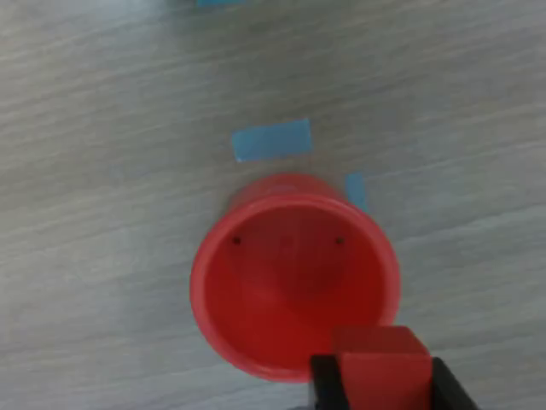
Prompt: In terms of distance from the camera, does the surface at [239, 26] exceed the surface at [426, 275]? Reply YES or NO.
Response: NO

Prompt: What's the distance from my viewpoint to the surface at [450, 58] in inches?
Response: About 11.0 inches.

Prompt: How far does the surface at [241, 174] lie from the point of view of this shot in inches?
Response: Depth: 11.6 inches.

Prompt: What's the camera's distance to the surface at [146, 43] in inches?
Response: Looks like 10.8 inches.

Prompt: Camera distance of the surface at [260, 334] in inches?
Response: Maybe 10.8 inches.

